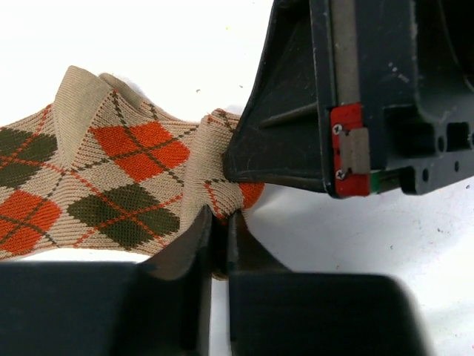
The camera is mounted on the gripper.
[request] To grab the brown argyle sock at (104, 172), do I steer left or right?
[reply] left
[request] Quick check: fingertips to the brown argyle sock at (104, 172), along the approach axis, how far, in centimeters?
[reply] 2.8 centimetres
